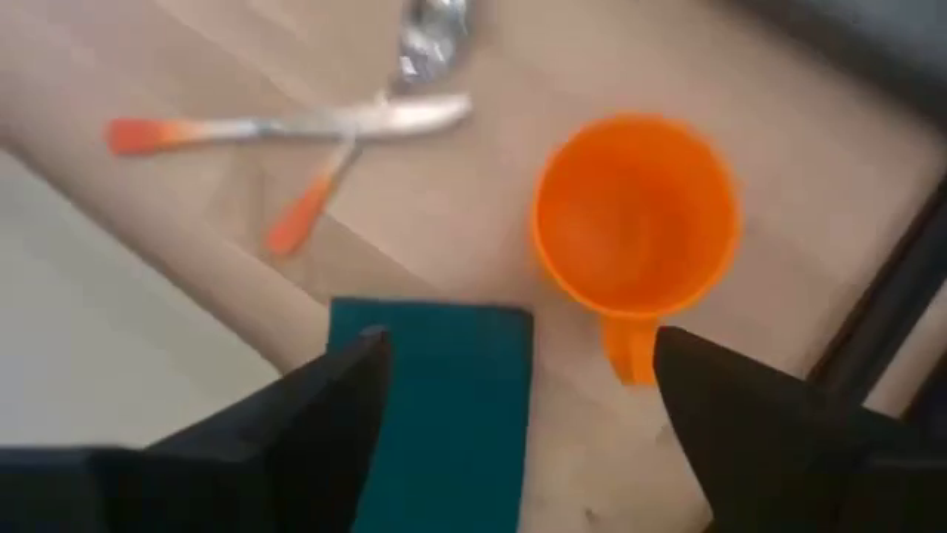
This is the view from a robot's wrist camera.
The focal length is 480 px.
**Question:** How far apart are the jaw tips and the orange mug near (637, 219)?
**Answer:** 20.1cm

